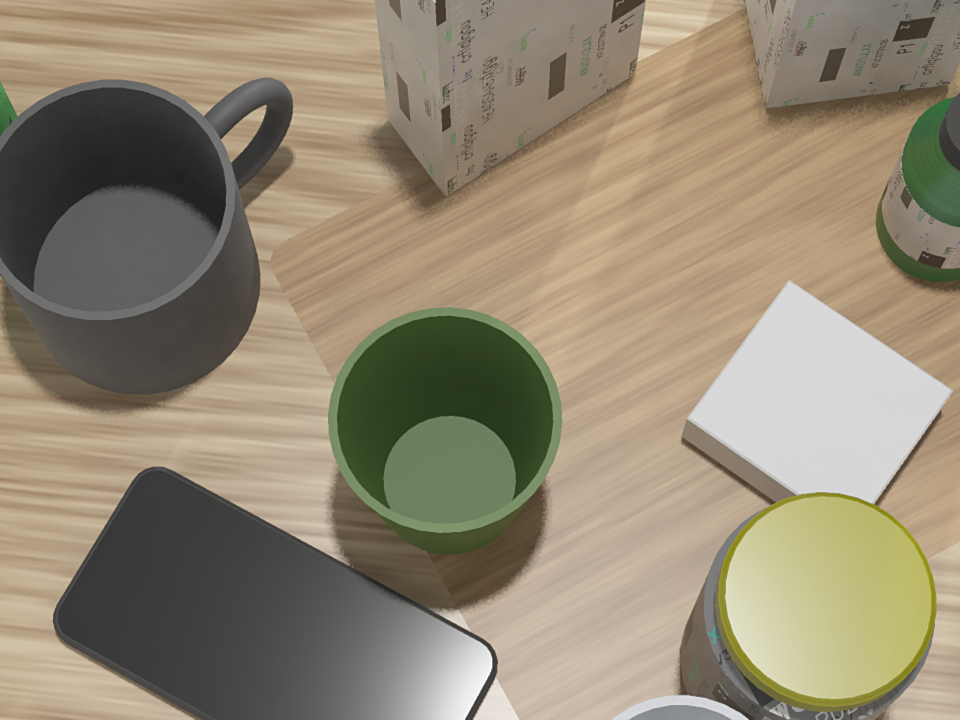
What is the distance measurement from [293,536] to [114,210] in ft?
0.48

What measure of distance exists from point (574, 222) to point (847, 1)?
137mm

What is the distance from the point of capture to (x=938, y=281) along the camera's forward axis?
84.8cm

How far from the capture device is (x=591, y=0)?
78.1cm

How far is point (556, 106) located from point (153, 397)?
7.34 inches

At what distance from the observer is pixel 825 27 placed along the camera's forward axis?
0.81 m

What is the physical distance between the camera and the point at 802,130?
0.87 meters

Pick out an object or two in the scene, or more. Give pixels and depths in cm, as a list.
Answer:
- box [814,405]: 80.8 cm
- cup [445,426]: 82.8 cm

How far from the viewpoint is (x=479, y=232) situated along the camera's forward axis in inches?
33.68

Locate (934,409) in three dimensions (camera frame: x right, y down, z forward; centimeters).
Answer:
(16.3, 1.8, 80.7)

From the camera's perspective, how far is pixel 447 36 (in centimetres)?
73.0

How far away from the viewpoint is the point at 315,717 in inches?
31.20

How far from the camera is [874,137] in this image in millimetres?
866

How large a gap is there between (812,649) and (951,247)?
19.3cm

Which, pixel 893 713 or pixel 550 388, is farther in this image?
pixel 893 713

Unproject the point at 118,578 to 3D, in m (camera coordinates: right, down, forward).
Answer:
(-0.130, 0.078, 0.808)
